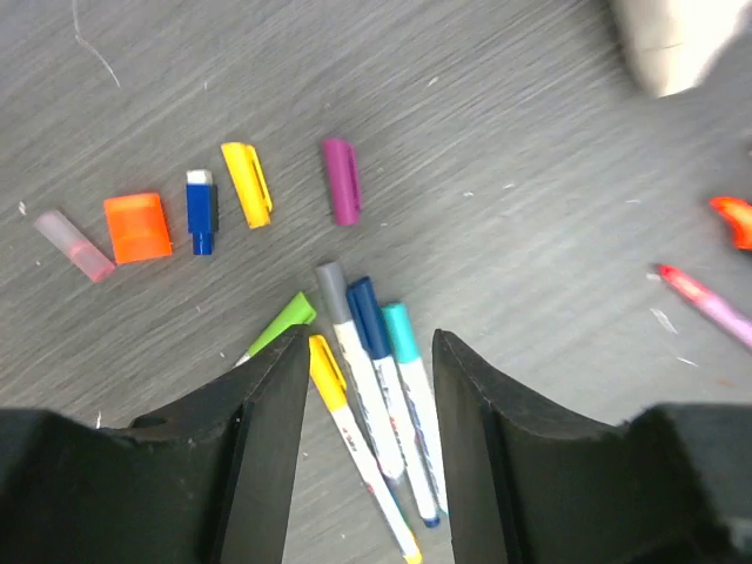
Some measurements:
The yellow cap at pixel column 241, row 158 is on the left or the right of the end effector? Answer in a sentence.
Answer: That's left.
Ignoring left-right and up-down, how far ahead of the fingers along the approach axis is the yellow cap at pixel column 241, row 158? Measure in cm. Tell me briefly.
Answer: 10.3 centimetres ahead.
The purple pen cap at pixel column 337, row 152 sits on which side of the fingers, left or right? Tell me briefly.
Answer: Left!
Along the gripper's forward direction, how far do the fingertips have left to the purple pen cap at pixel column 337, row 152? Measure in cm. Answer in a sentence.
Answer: It's 10.5 centimetres.
